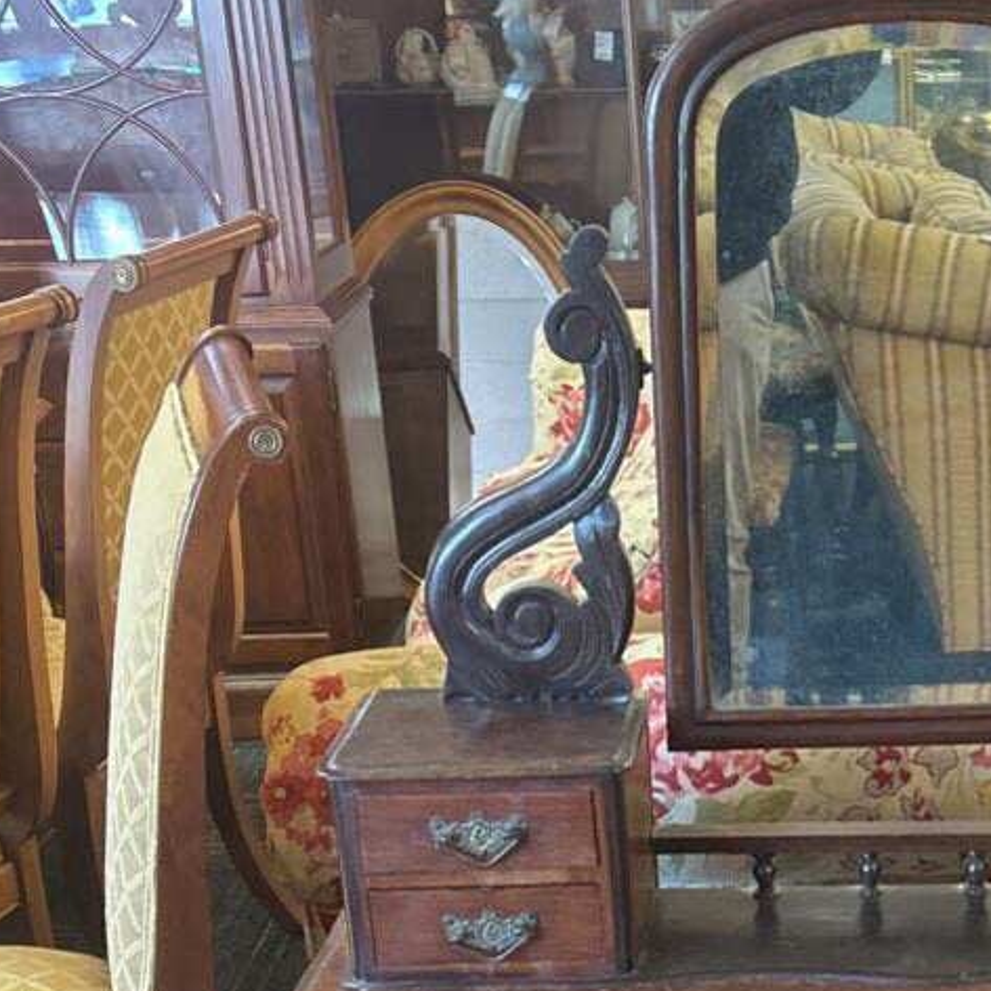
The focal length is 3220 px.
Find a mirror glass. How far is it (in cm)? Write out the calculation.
Pixel: (920, 368)
Edges: (908, 698), (926, 19)
Size in pixels = √((926 - 908)² + (698 - 19)²) = 679 px
True size ≈ 56.6 cm
Distance = focal length · true size / size in pixels = 3220 · 56.6 / 679 = 268.4 cm
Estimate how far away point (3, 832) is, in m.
4.008
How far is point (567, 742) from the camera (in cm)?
269.9
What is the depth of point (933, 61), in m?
2.587
